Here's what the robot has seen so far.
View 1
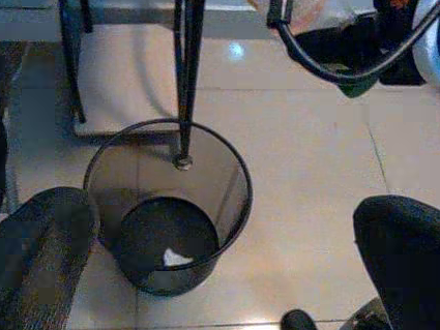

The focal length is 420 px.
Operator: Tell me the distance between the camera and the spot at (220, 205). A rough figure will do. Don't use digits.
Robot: Eighty centimetres
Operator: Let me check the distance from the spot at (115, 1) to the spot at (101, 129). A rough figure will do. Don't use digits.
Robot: Thirty-three centimetres
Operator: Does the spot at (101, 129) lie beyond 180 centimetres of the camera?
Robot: No
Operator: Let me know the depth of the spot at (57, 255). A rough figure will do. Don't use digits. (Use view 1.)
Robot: Eight centimetres
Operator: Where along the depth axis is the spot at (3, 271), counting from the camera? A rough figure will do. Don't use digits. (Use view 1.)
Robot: Six centimetres
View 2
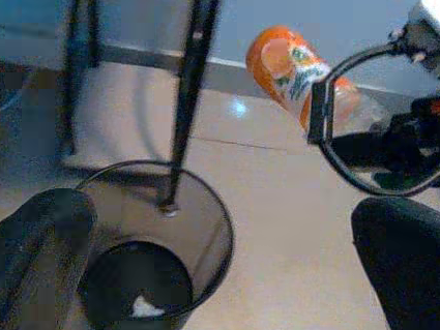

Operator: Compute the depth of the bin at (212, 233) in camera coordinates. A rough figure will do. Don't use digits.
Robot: Sixty-nine centimetres
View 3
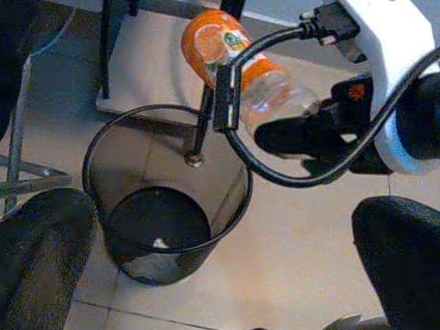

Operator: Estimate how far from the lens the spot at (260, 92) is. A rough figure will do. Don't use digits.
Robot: Thirty centimetres
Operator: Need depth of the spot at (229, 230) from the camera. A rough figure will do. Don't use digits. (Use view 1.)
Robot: Seventy-two centimetres
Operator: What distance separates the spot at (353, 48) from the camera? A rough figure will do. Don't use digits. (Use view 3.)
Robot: Twenty-two centimetres
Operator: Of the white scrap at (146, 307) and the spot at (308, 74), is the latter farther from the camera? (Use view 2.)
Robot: No
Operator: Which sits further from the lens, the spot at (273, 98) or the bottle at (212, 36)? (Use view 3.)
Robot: The bottle at (212, 36)
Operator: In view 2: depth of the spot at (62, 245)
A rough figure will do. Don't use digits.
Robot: Eight centimetres
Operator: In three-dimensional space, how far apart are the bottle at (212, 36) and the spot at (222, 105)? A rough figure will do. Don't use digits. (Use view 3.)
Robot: Sixteen centimetres
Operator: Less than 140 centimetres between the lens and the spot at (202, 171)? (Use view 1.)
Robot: Yes
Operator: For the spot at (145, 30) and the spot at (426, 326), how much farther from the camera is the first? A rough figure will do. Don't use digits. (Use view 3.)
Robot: Eighty-nine centimetres
